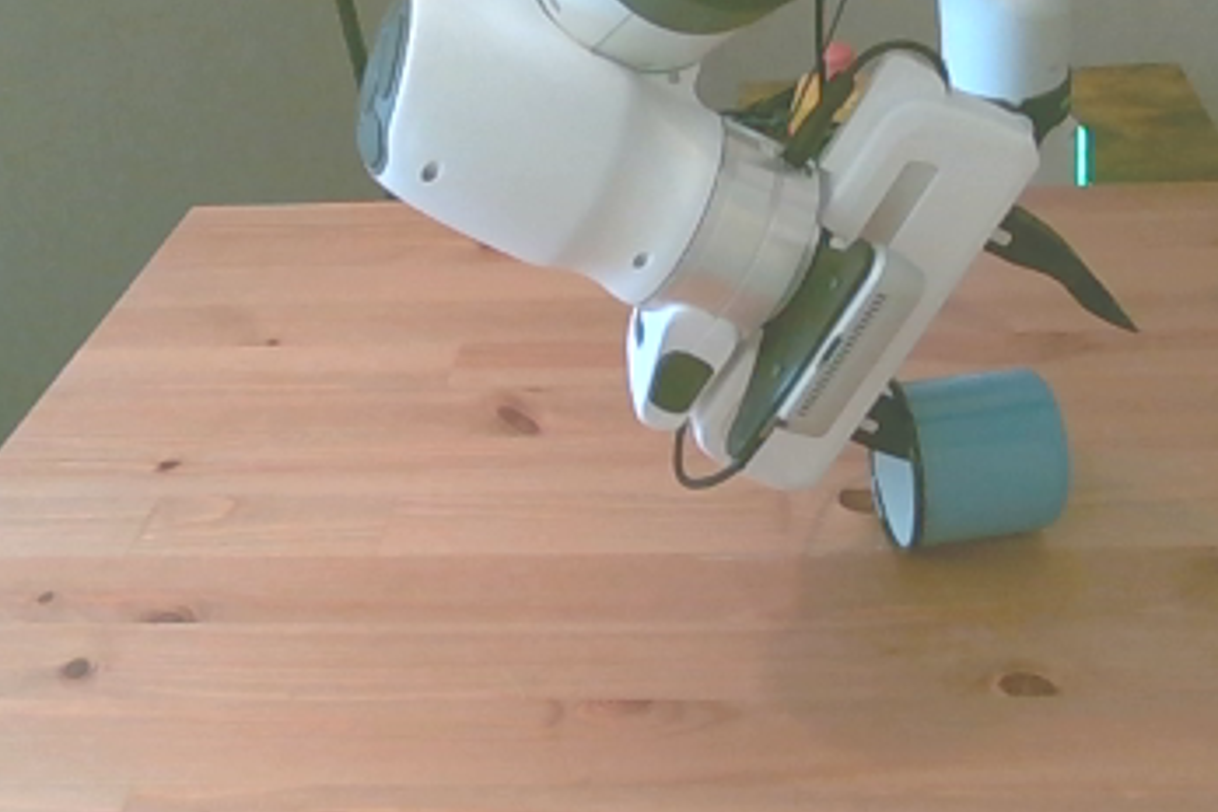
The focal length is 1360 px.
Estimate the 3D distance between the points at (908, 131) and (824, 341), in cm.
10.3
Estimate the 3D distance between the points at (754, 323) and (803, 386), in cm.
6.0
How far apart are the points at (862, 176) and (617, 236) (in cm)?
10.3
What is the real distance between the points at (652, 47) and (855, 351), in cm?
16.2
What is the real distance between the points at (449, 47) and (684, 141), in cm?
9.5
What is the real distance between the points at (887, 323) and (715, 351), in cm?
7.9
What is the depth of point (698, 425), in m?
0.592
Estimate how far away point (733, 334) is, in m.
0.555
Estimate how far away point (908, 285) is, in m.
0.583
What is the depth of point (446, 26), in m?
0.492
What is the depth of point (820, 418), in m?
0.612
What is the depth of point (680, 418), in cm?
58.1
